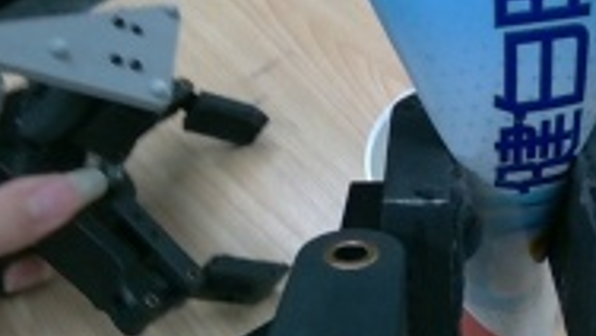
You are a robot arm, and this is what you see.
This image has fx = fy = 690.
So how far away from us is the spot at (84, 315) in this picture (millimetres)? 352
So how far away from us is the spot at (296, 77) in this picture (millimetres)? 416
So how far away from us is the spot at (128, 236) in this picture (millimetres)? 301
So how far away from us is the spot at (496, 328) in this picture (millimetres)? 97
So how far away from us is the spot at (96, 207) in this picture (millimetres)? 295
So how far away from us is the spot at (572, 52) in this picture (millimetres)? 63
